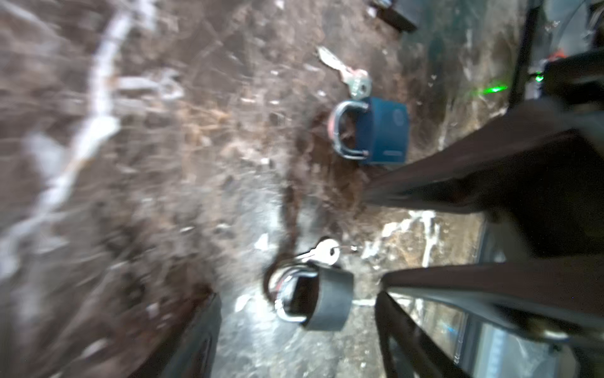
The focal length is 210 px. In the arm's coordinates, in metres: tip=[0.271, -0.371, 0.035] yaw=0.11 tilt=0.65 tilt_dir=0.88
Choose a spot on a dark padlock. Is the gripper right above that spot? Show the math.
Dark padlock: at (321, 301)
Spot straight below the gripper: (275, 284)
Error right in the picture ≈ 0.022 m
Error up in the picture ≈ -0.009 m
Picture right, in the arm's axes = (cos(yaw), sin(yaw)) = (cos(0.11), sin(0.11)) = (0.994, 0.110)
Picture up, in the arm's axes = (-sin(yaw), cos(yaw)) = (-0.110, 0.994)
Move = error right · picture right + error up · picture up = 0.022 · (0.994, 0.110) + (-0.009) · (-0.110, 0.994) = (0.023, -0.007) m
Target = tip + move = (0.271, -0.371) + (0.023, -0.007) = (0.294, -0.378) m
Distance to move = √(0.023² + (-0.007)²) = 0.024 m
Lined up (within 0.02 m)? 0.024 ≥ 0.02, so no
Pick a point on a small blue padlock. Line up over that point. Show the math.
Small blue padlock: at (382, 121)
Spot straight below the gripper: (275, 284)
Error right in the picture ≈ 0.064 m
Error up in the picture ≈ 0.084 m
Picture right, in the arm's axes = (cos(yaw), sin(yaw)) = (cos(0.11), sin(0.11)) = (0.994, 0.110)
Picture up, in the arm's axes = (-sin(yaw), cos(yaw)) = (-0.110, 0.994)
Move = error right · picture right + error up · picture up = 0.064 · (0.994, 0.110) + 0.084 · (-0.110, 0.994) = (0.054, 0.091) m
Target = tip + move = (0.271, -0.371) + (0.054, 0.091) = (0.325, -0.280) m
Distance to move = √(0.054² + 0.091²) = 0.106 m
Lined up before the move (within 0.02 m)? 0.106 ≥ 0.02, so no
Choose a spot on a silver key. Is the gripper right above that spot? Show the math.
Silver key: at (355, 77)
Spot straight below the gripper: (275, 284)
Error right in the picture ≈ 0.053 m
Error up in the picture ≈ 0.110 m
Picture right, in the arm's axes = (cos(yaw), sin(yaw)) = (cos(0.11), sin(0.11)) = (0.994, 0.110)
Picture up, in the arm's axes = (-sin(yaw), cos(yaw)) = (-0.110, 0.994)
Move = error right · picture right + error up · picture up = 0.053 · (0.994, 0.110) + 0.110 · (-0.110, 0.994) = (0.041, 0.115) m
Target = tip + move = (0.271, -0.371) + (0.041, 0.115) = (0.312, -0.256) m
Distance to move = √(0.041² + 0.115²) = 0.122 m
Lined up (within 0.02 m)? 0.122 ≥ 0.02, so no
